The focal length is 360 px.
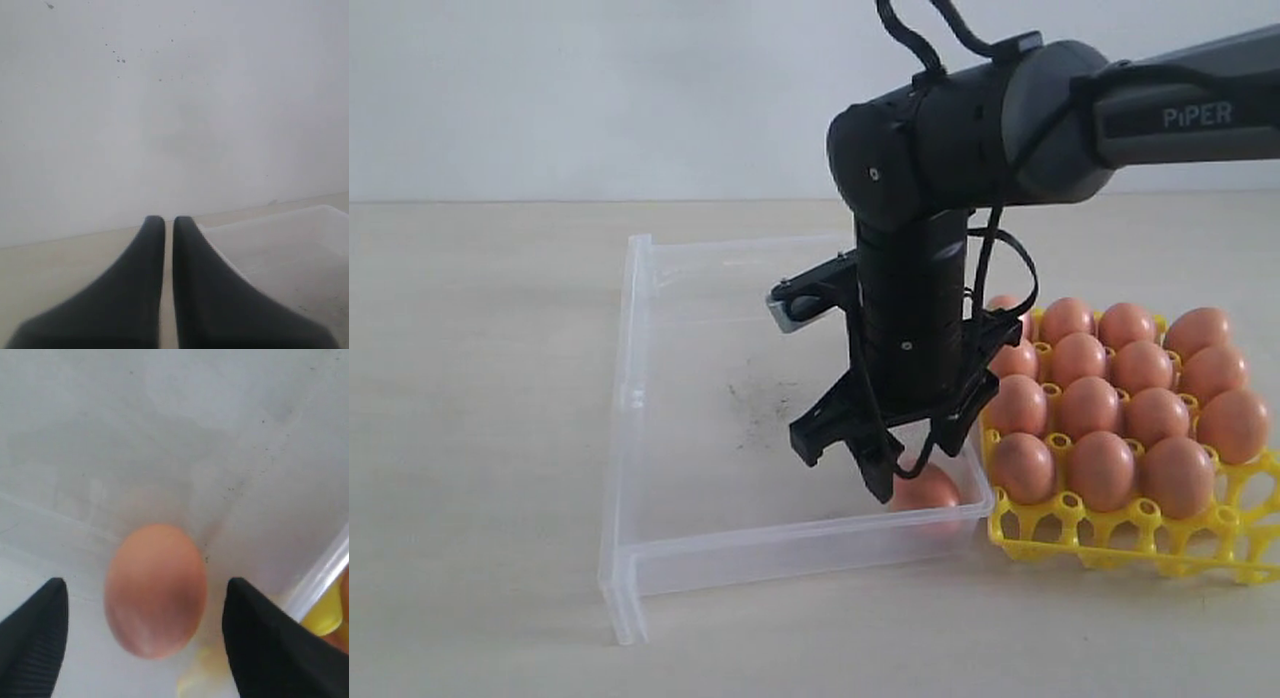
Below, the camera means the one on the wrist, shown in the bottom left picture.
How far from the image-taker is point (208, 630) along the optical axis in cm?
17.7

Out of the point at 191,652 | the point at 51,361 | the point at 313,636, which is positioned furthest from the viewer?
the point at 191,652

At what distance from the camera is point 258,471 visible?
0.14m

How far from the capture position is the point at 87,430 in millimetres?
130

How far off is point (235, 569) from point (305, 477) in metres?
0.05

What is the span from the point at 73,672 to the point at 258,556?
10.6 centimetres

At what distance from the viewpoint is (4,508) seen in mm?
139

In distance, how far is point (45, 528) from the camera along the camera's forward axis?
0.474 ft

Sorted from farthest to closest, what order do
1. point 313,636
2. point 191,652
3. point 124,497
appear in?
point 191,652
point 124,497
point 313,636

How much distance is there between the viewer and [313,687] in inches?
2.69

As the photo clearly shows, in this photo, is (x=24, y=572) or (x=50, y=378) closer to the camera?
(x=50, y=378)

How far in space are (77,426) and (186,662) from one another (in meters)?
0.12

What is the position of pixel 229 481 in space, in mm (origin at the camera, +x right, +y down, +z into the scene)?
(22, -17, 145)

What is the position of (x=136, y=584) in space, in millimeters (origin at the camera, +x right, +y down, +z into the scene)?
(-13, 21, 123)

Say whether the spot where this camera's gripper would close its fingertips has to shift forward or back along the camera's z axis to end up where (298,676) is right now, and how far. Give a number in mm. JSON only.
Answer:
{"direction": "back", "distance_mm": 47}

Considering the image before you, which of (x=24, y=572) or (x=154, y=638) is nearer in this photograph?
(x=154, y=638)

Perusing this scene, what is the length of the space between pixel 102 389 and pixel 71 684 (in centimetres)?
14.3

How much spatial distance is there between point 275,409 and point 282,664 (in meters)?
0.09

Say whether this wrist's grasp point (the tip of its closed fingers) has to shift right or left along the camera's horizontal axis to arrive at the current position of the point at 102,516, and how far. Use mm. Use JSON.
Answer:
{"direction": "left", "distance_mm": 21}

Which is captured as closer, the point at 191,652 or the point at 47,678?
the point at 47,678

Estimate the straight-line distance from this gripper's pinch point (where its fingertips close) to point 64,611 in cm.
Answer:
2.8

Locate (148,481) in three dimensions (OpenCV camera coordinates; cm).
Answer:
(-1.0, -1.7, 14.1)

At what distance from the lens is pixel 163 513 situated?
0.15m

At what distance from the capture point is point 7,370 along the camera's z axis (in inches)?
4.67

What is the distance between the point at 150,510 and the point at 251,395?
0.190 feet

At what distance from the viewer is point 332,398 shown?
0.14 m

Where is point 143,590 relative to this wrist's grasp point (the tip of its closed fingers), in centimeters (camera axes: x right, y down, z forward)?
(-0.3, -0.4, 0.1)
